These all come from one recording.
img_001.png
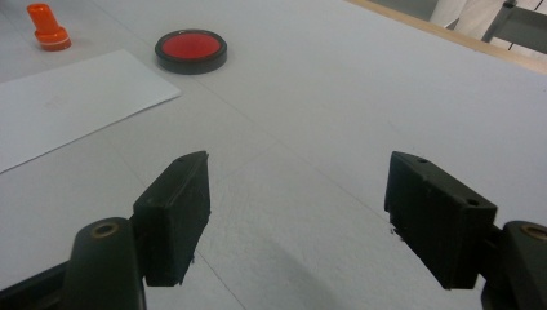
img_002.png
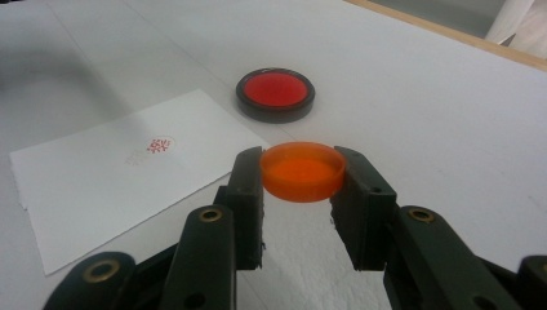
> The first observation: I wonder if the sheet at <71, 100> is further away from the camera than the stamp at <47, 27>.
no
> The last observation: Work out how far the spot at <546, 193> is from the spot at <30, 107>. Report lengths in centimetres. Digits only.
39.5
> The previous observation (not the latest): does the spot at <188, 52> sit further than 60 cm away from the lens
no
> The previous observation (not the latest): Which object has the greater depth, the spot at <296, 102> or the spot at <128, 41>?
spot at <128, 41>
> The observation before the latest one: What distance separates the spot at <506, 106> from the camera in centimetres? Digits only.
26.1
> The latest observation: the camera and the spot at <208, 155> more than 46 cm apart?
no
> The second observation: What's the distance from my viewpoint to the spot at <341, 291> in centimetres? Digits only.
13.9
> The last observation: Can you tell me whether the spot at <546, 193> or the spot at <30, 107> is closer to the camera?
spot at <546, 193>
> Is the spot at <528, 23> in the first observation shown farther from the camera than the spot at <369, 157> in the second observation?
yes
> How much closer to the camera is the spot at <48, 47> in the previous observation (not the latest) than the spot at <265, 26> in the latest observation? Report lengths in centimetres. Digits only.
10.3
